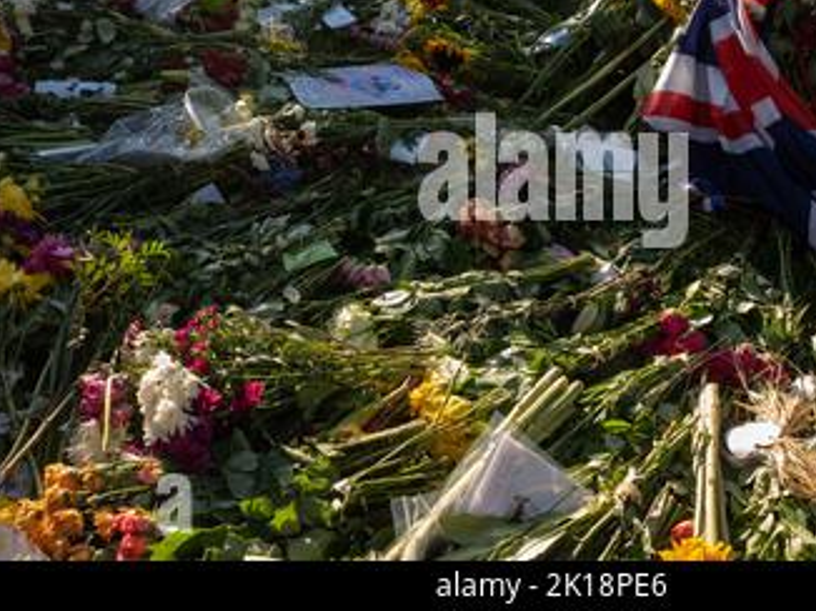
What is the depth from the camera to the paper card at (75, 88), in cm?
410.7
